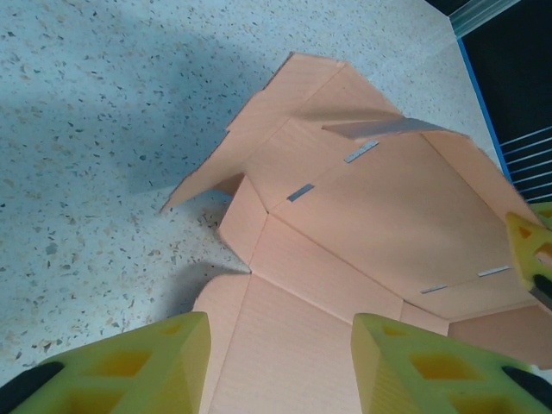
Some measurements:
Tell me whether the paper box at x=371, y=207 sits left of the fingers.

No.

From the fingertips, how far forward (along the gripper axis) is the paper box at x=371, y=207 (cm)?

11.0 centimeters.

